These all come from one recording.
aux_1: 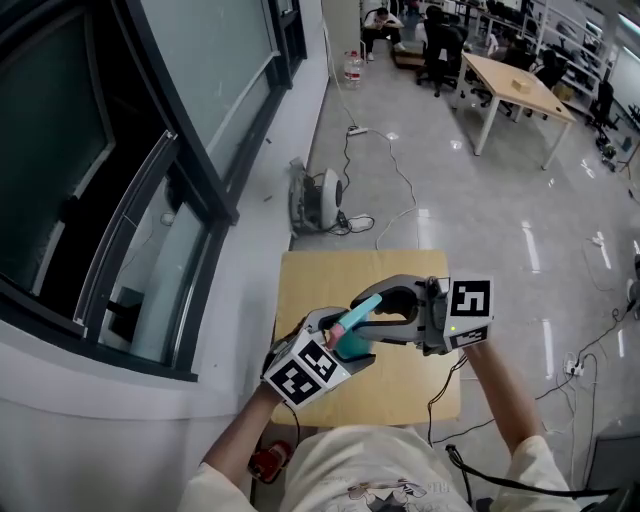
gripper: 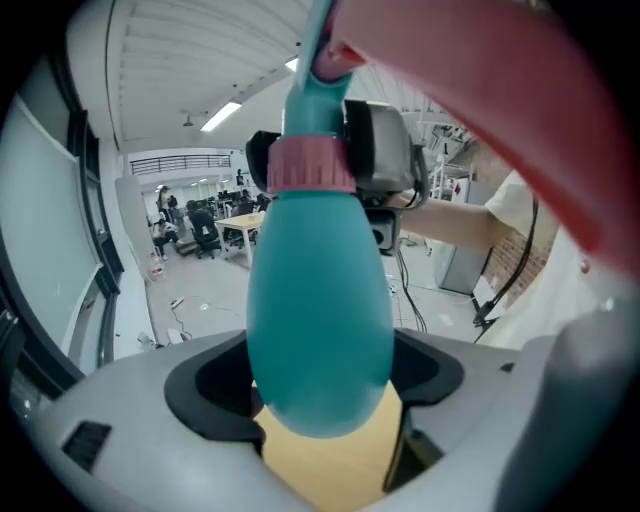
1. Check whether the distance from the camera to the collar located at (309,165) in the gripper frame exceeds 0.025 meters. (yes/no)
yes
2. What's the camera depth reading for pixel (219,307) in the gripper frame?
It's about 1.59 meters away.
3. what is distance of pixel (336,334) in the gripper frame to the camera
Approximately 0.06 meters.
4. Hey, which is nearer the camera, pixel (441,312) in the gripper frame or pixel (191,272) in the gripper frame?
It looks like pixel (441,312) in the gripper frame is nearer.
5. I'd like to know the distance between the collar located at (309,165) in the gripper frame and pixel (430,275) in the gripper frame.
I get 2.91 meters.
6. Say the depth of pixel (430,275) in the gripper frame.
About 2.23 meters.
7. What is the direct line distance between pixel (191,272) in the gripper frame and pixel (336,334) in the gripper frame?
Best guess: 3.17 meters.
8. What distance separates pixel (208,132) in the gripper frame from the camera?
Pixel (208,132) in the gripper frame sits about 2.50 meters away.
